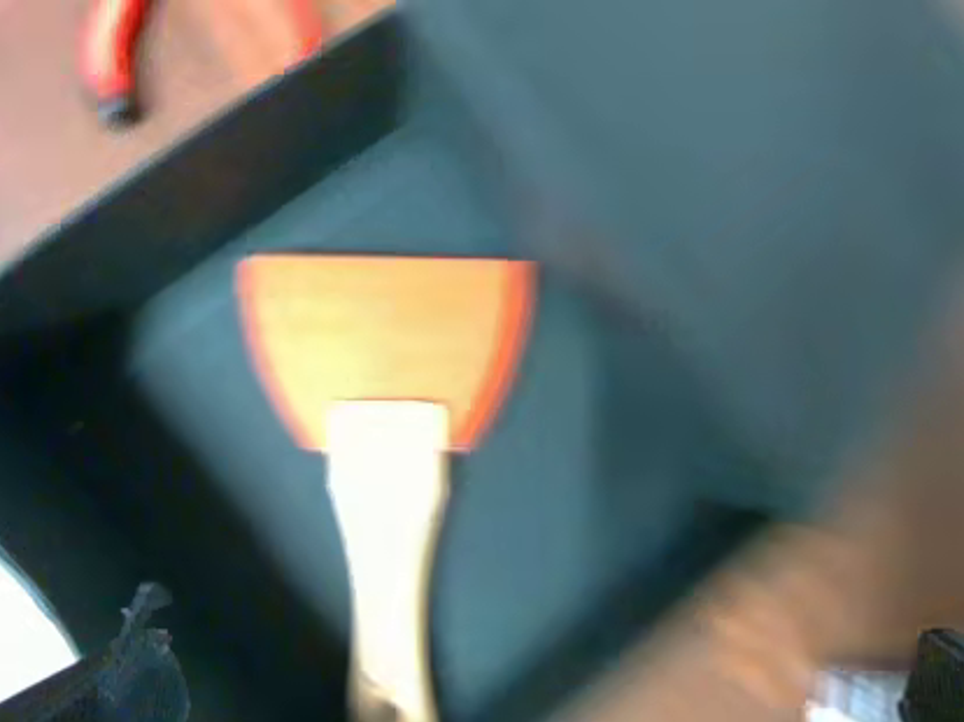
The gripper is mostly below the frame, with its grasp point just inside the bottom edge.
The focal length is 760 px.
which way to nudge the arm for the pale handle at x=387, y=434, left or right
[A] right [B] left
[B]
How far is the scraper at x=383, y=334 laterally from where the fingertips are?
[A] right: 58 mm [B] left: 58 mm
[B]
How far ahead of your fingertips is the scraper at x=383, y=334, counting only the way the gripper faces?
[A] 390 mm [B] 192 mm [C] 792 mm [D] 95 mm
[B]
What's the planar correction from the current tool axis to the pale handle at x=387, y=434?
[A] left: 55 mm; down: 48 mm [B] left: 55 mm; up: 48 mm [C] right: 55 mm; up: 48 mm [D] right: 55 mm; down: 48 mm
[A]
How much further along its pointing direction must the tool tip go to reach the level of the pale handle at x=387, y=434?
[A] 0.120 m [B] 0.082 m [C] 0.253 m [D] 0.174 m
[D]
